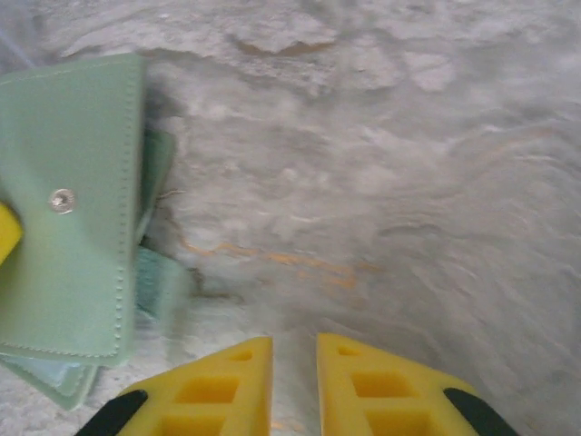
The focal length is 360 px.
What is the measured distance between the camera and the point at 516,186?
100 mm

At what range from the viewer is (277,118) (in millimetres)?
123

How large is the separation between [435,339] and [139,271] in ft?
0.336

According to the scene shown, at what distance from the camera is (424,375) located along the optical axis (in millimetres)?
68

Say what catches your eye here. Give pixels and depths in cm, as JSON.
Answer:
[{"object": "card holder", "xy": [78, 182], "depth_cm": 12.4}]

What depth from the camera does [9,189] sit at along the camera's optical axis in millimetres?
133

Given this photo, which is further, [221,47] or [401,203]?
[221,47]

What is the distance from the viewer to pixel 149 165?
132 mm

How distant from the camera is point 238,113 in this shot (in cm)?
12.7

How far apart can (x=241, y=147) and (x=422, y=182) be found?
6.1 cm

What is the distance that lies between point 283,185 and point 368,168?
0.092 ft

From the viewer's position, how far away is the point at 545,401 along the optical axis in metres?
0.092

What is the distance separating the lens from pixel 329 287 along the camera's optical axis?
11.1 centimetres

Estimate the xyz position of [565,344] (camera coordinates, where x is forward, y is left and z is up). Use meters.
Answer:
(0.092, -0.072, -0.033)

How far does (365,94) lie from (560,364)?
0.094 meters

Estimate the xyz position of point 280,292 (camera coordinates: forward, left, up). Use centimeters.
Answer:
(11.5, 0.4, -2.4)

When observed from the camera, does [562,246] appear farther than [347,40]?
No
